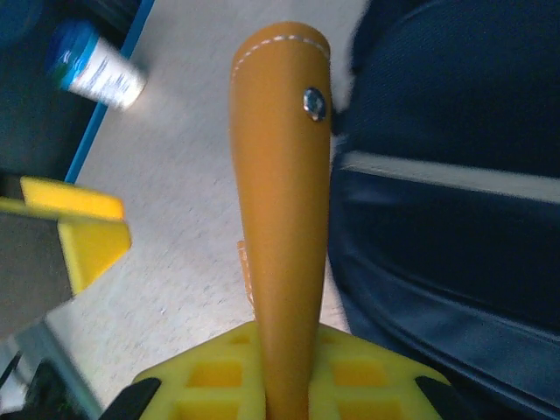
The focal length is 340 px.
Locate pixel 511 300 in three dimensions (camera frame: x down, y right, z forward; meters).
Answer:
(0.036, 0.095, 0.140)

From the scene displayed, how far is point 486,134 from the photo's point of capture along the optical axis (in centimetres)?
16.0

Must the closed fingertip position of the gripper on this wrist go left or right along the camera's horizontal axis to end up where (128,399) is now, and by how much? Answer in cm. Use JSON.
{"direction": "left", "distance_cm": 2.7}

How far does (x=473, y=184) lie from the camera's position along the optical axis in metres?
0.157

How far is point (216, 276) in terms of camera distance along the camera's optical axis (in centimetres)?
35.7

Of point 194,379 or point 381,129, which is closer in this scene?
point 194,379

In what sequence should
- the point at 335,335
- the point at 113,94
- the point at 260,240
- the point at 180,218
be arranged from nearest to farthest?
the point at 260,240, the point at 335,335, the point at 180,218, the point at 113,94

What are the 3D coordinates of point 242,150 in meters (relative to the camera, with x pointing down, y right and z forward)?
(-0.012, -0.007, 0.064)

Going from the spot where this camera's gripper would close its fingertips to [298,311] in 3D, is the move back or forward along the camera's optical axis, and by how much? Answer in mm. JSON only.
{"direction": "back", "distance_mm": 34}

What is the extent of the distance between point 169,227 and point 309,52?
1.263 ft

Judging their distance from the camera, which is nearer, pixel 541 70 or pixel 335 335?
pixel 335 335

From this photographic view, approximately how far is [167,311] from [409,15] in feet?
1.167

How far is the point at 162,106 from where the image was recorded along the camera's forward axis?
1.625 ft

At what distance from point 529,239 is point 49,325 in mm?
618

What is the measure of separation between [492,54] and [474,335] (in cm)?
13.7

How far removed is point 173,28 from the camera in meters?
0.535

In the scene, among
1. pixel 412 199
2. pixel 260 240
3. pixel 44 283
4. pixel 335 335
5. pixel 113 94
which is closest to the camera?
pixel 260 240

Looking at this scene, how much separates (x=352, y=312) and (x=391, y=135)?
0.346ft

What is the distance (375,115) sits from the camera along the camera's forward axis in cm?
19.3

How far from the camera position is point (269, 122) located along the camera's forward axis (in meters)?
0.061

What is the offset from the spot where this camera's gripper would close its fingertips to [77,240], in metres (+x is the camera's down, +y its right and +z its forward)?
(-0.023, -0.091, 0.056)

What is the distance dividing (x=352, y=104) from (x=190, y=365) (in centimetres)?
18.0

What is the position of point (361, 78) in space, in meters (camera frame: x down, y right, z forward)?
(-0.082, 0.049, 0.206)

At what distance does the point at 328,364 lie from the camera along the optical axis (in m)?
0.068

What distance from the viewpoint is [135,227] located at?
458 mm

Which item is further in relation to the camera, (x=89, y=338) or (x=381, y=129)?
(x=89, y=338)

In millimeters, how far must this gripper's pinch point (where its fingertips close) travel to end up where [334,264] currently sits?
126
